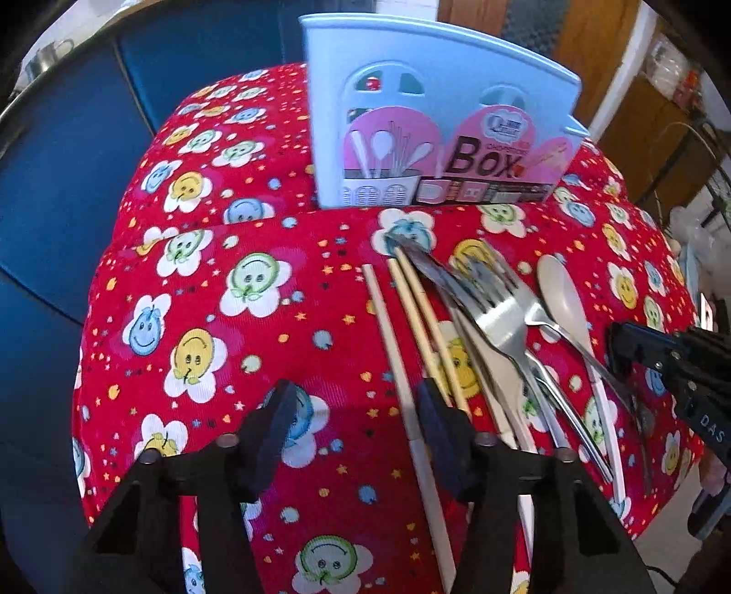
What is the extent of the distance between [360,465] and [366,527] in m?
0.03

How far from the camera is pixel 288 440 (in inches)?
4.44

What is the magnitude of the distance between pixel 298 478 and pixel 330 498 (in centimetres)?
1.6

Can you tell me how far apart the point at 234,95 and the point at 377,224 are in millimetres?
279

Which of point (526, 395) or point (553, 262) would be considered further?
point (553, 262)

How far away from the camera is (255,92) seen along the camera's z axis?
238mm

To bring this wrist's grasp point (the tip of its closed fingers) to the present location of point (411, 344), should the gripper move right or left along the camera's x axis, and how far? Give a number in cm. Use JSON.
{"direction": "right", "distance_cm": 2.5}

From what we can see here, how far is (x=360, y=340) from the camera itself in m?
0.13

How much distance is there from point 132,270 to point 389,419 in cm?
18.2

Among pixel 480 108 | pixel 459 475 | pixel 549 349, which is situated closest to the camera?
pixel 459 475

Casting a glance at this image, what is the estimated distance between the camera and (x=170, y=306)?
0.14 metres

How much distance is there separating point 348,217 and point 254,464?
13.4 cm

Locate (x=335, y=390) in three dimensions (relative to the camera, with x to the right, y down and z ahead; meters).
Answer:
(-0.010, 0.034, 0.121)

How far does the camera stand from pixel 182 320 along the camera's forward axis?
5.20 inches

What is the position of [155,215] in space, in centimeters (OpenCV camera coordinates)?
(-15.6, -7.4, 16.5)

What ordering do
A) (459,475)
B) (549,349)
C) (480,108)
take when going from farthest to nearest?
(549,349) > (480,108) > (459,475)

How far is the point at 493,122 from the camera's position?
110mm

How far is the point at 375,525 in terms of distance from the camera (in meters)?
0.10

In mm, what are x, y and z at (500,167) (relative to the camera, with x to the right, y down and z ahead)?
(87, -89, 140)

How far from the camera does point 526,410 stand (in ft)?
0.38

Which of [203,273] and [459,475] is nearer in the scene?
[459,475]

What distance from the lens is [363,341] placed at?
0.13m

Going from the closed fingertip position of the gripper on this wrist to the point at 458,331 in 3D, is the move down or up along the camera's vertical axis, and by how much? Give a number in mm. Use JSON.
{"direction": "up", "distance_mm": 26}

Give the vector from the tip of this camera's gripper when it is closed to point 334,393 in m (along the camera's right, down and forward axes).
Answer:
(-0.011, 0.001, -0.010)

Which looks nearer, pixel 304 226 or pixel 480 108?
pixel 480 108

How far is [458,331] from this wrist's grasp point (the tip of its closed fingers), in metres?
0.06

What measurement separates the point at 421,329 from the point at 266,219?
0.11 meters
